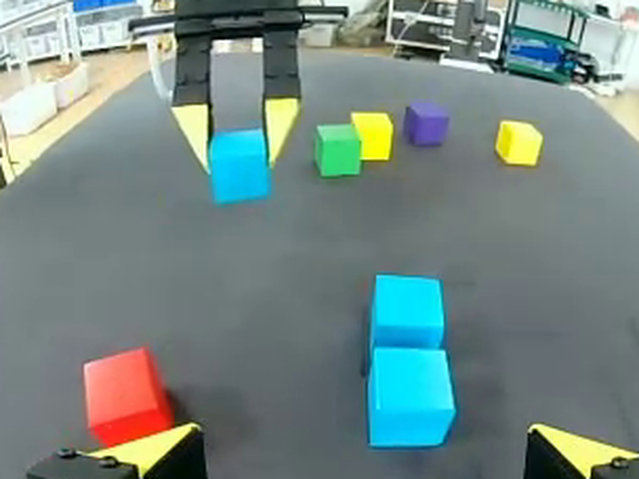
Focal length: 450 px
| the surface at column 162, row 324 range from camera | 0.7 feet. |
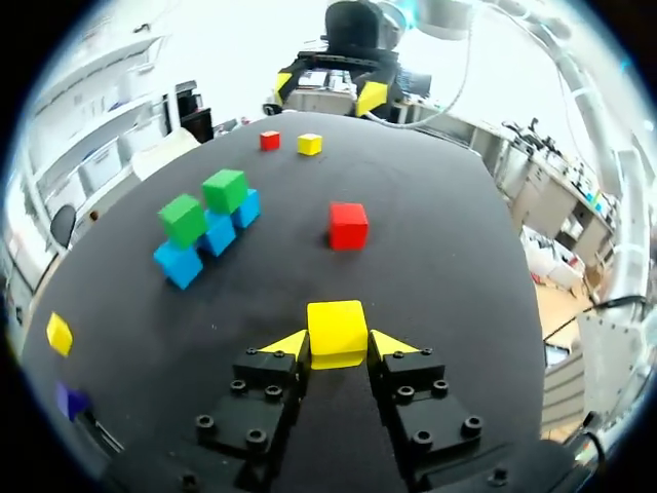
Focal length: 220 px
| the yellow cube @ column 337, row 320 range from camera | 0.4 feet. |
